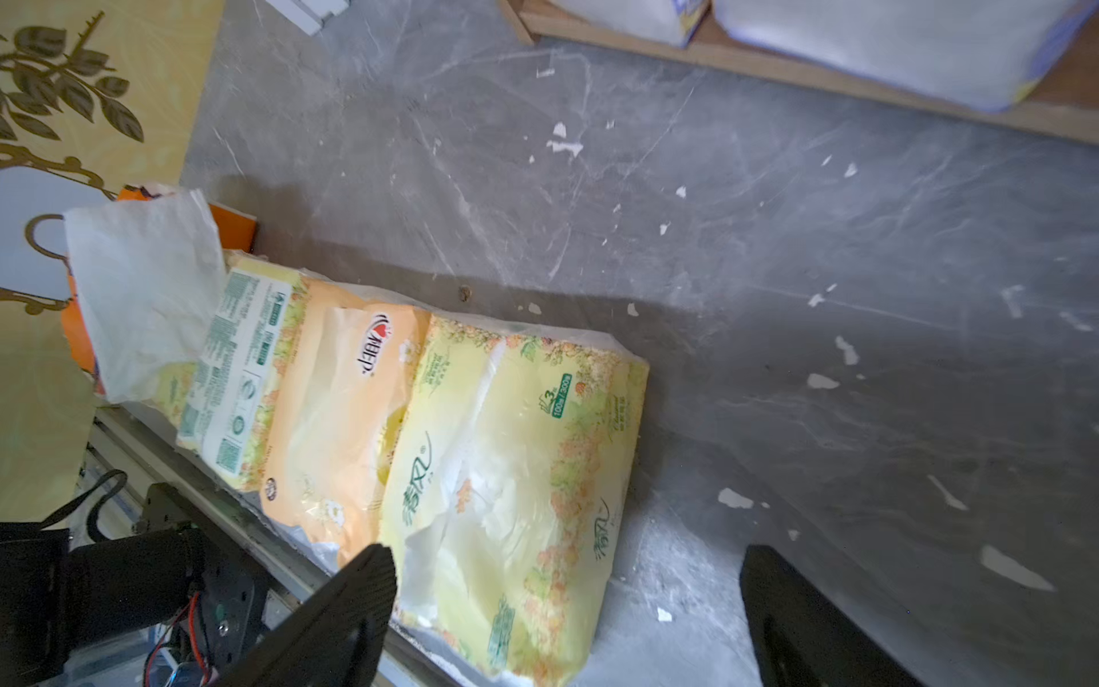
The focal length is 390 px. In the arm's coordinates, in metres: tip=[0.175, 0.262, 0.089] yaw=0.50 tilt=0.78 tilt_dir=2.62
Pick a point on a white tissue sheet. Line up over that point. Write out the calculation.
White tissue sheet: at (146, 265)
Spot straight below the gripper: (651, 502)
Offset right in the image ≈ -0.309 m
Offset up in the image ≈ 0.123 m
Image right, in the arm's axes = (cos(yaw), sin(yaw)) = (cos(0.50), sin(0.50)) = (0.878, 0.479)
Image up, in the arm's axes = (-sin(yaw), cos(yaw)) = (-0.479, 0.878)
Move = offset right × image right + offset up × image up = -0.309 × (0.878, 0.479) + 0.123 × (-0.479, 0.878) = (-0.330, -0.040) m
Target = tip + move = (0.175, 0.262) + (-0.330, -0.040) = (-0.155, 0.222) m
Distance to move = √((-0.330)² + (-0.040)²) = 0.332 m
Lined up already (within 0.02 m)? 0.332 ≥ 0.02, so no
